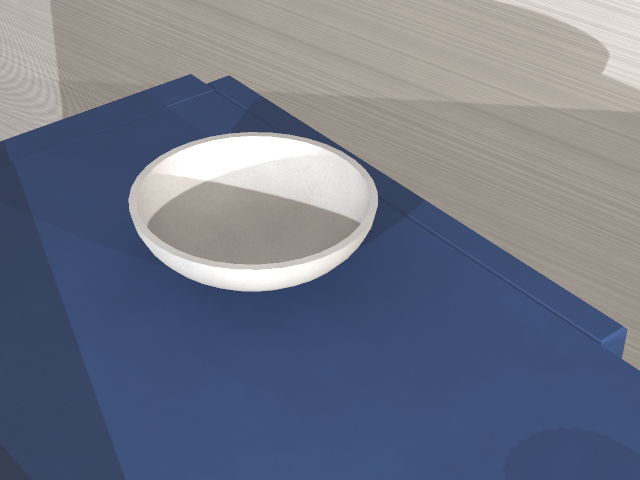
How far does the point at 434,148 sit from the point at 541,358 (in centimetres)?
43.1

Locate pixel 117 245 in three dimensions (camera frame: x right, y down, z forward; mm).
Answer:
(-75, 2, 495)

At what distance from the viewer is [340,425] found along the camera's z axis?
0.418 meters

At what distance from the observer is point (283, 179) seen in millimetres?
514

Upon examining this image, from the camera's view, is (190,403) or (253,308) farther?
(253,308)

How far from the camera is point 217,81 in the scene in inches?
23.59

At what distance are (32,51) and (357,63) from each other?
0.352 m

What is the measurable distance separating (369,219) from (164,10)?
0.548 m

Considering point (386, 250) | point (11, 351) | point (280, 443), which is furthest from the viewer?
point (386, 250)

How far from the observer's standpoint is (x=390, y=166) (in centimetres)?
89.9

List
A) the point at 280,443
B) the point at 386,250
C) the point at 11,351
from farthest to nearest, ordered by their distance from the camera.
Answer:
the point at 386,250, the point at 11,351, the point at 280,443

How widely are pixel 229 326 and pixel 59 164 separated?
0.417ft

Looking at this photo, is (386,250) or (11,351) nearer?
(11,351)

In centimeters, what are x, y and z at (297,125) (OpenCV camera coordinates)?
(-1.0, -4.9, 56.9)

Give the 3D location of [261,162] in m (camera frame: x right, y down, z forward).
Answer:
(-0.023, -0.030, 0.516)

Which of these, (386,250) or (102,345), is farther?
(386,250)

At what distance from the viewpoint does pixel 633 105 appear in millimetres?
753

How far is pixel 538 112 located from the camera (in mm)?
798

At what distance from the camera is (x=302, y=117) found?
932 millimetres

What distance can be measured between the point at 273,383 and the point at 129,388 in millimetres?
47

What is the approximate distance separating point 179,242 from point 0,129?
749mm

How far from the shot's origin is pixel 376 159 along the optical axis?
2.966 ft

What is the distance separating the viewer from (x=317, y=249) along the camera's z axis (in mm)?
488
